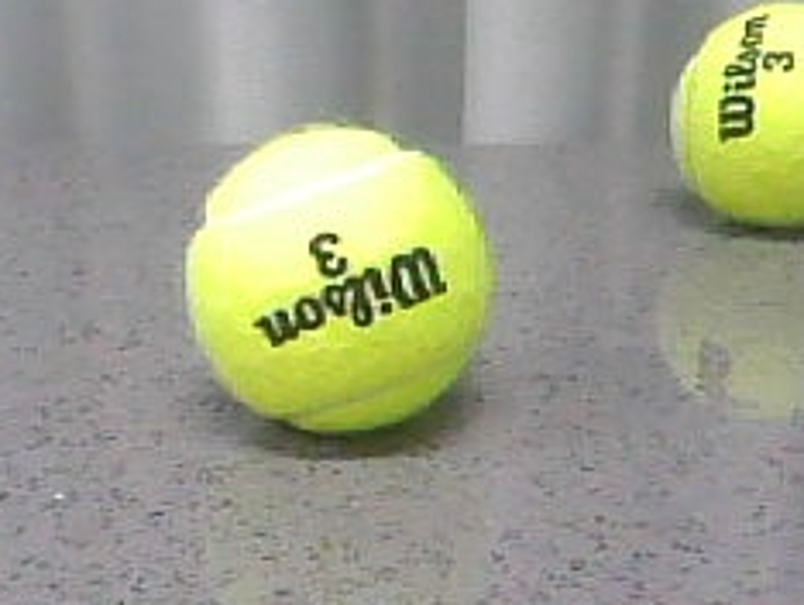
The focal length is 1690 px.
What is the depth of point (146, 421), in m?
0.40
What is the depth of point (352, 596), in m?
0.32
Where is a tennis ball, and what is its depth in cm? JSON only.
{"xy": [338, 252], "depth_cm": 35.1}
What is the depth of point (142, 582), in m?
0.32
